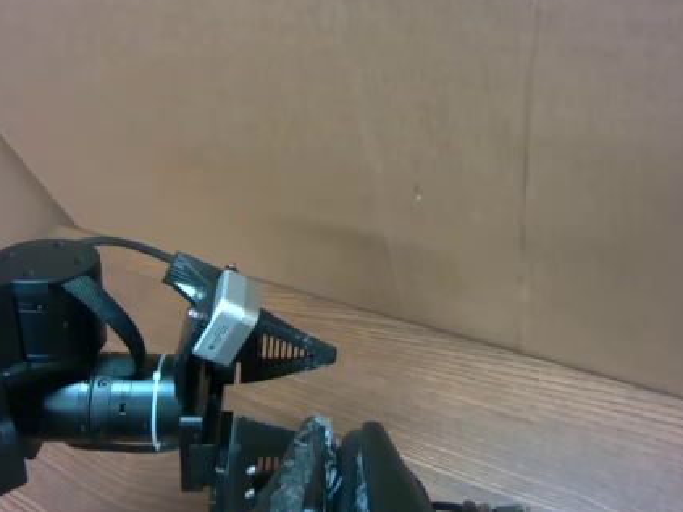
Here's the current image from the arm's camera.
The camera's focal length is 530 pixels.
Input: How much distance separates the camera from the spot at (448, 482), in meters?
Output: I'd estimate 0.532 meters.
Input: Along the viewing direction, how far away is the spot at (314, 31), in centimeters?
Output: Around 40.3 centimeters.
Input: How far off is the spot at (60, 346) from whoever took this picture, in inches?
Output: 11.4 inches.
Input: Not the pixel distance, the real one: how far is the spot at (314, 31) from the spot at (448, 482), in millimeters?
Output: That's roughly 444 millimeters.
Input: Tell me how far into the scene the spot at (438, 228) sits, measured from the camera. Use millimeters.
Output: Estimated at 510 millimeters.
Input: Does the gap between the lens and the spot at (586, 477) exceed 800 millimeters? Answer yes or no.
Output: no
